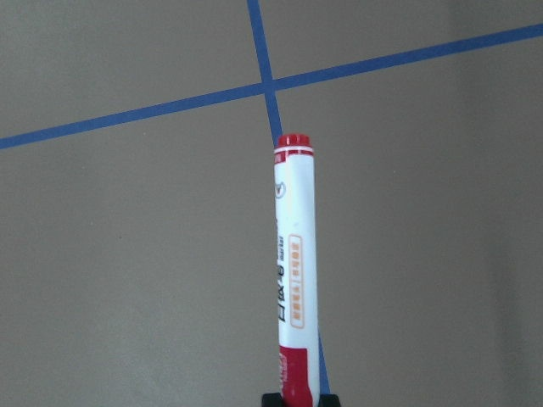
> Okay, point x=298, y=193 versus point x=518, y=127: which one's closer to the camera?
Point x=298, y=193.
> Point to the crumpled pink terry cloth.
Not visible.
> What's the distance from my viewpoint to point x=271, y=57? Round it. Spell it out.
Thirty-five centimetres.
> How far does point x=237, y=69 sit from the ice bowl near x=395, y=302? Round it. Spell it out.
Ice bowl not visible.
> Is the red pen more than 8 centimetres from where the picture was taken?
Yes.
